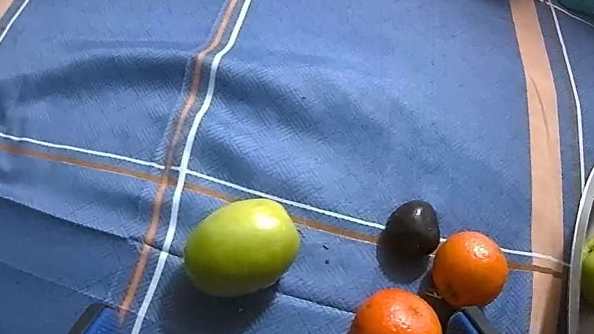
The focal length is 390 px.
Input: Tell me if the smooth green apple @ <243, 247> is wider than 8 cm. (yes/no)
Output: No
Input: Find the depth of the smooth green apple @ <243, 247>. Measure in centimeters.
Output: 15.6
